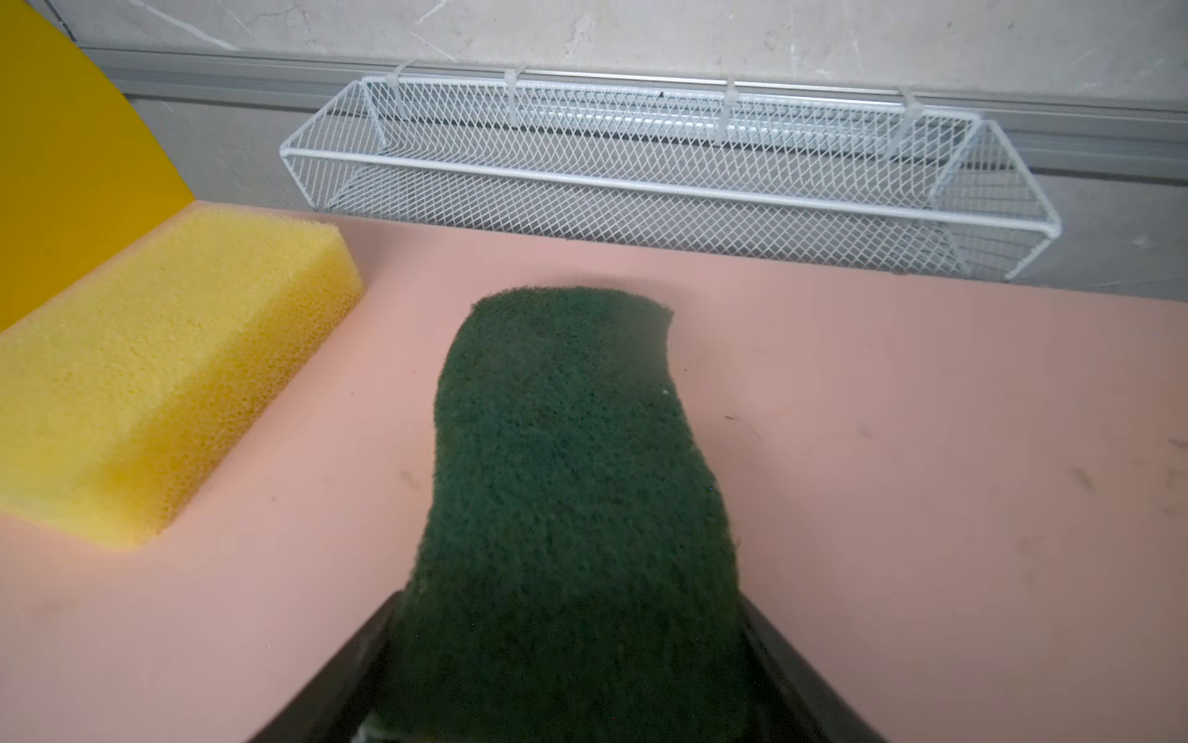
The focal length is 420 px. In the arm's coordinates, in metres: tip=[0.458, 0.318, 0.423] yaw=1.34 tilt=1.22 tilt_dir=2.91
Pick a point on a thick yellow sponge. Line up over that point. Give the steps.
Thick yellow sponge: pixel (146, 364)
Going straight down, the gripper lands at: (563, 619)
Error right in the picture ≈ -0.118 m
Error up in the picture ≈ 0.056 m
Picture right, in the arm's axes = (cos(yaw), sin(yaw)) = (cos(1.34), sin(1.34)) = (0.229, 0.973)
Picture up, in the arm's axes = (-sin(yaw), cos(yaw)) = (-0.973, 0.229)
Move = error right × picture right + error up × picture up = -0.118 × (0.229, 0.973) + 0.056 × (-0.973, 0.229) = (-0.082, -0.102) m
Goal = tip + move = (0.458, 0.318) + (-0.082, -0.102) = (0.376, 0.216) m
Distance to move = √((-0.082)² + (-0.102)²) = 0.131 m
Lined up to begin with (within 0.02 m)? 0.131 ≥ 0.02, so no
